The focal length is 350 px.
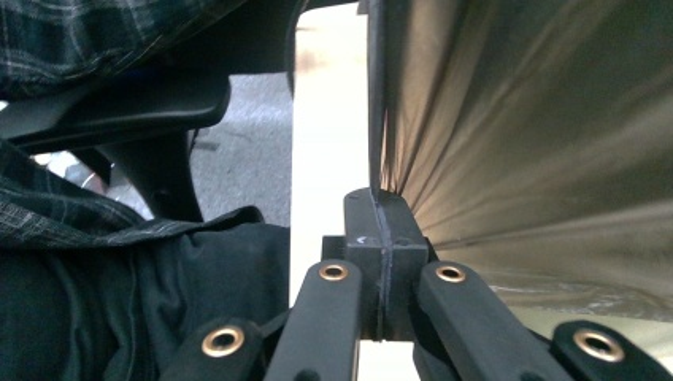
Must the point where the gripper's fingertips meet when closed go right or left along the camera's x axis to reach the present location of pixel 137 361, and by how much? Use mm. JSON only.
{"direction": "left", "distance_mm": 153}

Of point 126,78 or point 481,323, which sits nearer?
point 481,323

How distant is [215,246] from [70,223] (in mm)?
126

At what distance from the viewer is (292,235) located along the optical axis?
225 mm

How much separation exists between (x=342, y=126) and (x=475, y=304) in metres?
0.236

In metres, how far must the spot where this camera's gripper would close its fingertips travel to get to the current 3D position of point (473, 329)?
0.060

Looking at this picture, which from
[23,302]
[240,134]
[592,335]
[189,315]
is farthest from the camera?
[240,134]

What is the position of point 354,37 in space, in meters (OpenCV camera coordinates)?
(0.021, -0.168, 0.378)

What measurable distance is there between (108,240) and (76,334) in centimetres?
7.3

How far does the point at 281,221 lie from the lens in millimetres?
1056

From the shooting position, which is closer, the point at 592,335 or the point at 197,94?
the point at 592,335

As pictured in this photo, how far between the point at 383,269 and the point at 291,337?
0.102ft

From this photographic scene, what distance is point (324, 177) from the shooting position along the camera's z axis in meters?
0.253

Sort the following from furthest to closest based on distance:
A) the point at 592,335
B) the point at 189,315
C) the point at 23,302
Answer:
the point at 189,315 → the point at 23,302 → the point at 592,335

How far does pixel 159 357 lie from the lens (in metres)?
0.259

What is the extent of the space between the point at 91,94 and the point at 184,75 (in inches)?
3.61

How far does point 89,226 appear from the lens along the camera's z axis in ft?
1.048

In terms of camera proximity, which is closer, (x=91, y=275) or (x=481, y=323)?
(x=481, y=323)

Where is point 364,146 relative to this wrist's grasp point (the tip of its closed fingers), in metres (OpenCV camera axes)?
(0.013, -0.040, 0.156)

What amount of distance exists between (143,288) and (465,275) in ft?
0.967

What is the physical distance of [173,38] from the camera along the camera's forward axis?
319 mm

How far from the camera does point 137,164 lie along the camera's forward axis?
0.383 m

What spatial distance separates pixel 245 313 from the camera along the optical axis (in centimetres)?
27.8

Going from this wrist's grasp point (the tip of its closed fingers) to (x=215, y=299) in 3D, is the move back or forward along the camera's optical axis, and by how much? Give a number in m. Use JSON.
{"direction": "forward", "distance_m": 0.173}

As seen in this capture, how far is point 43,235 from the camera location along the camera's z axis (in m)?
0.239

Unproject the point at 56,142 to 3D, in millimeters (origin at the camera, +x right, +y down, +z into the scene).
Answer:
(-272, -47, 333)

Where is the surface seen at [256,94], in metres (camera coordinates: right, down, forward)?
(-0.346, -0.417, 1.501)
